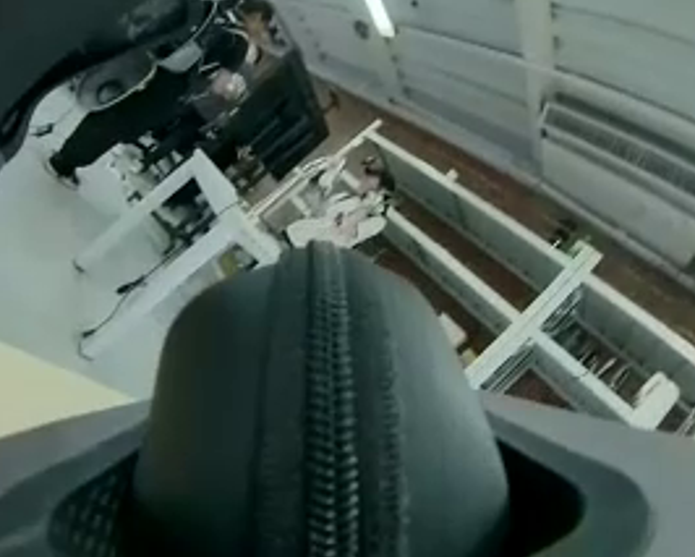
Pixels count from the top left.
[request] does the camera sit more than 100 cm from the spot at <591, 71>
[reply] yes
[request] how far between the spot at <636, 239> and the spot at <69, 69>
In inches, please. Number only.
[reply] 124.8
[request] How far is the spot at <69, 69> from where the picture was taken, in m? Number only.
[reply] 0.600
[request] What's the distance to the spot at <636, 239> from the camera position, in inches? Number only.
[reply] 96.8
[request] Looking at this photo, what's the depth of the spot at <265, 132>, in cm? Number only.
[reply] 293.4
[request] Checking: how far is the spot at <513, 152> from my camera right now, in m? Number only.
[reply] 3.342
